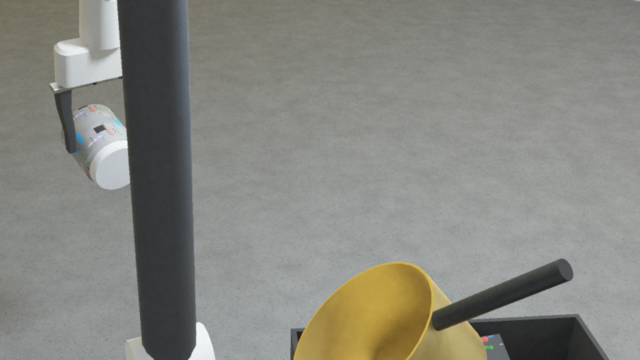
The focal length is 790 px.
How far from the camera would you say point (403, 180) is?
172.0cm

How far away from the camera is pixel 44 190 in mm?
1632

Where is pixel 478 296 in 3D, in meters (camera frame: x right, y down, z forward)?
(0.160, 0.117, 0.800)

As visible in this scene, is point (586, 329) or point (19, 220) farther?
point (19, 220)

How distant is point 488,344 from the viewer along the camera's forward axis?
1.048 meters

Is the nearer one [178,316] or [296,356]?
[178,316]

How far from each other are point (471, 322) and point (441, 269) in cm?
33.5

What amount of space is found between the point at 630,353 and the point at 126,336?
773 mm

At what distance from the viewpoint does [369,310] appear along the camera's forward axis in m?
1.015

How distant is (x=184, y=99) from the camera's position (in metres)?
0.697

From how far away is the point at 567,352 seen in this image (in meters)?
1.122

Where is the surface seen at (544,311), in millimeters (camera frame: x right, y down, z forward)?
(370, 216, 1307)

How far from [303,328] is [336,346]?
0.065 m

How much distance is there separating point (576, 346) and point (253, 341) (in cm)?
47.2

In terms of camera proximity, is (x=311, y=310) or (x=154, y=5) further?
(x=311, y=310)

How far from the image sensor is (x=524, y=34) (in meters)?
2.749

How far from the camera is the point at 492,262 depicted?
1435 millimetres
